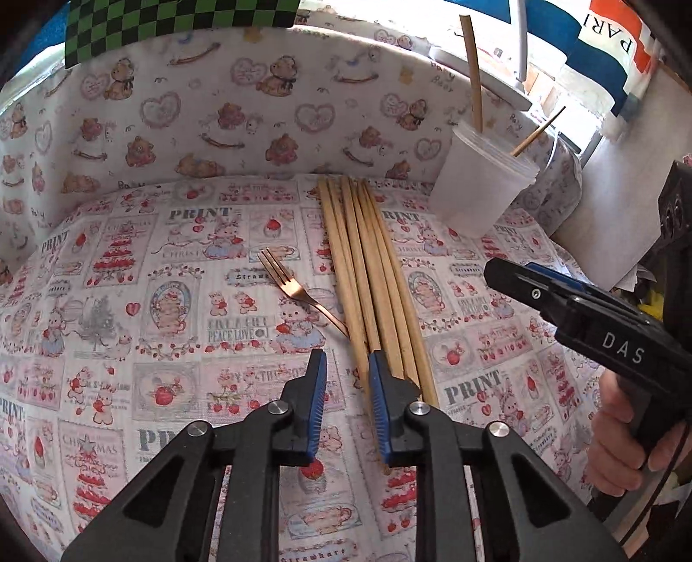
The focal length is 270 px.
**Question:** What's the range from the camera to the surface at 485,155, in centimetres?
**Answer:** The depth is 18 centimetres.

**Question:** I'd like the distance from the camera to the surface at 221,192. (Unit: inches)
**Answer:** Estimated at 8 inches.

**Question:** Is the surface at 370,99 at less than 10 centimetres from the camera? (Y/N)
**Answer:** N

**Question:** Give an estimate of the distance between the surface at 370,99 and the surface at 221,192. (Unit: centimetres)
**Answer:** Straight line: 16 centimetres.

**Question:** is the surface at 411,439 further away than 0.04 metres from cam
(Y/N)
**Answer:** Y

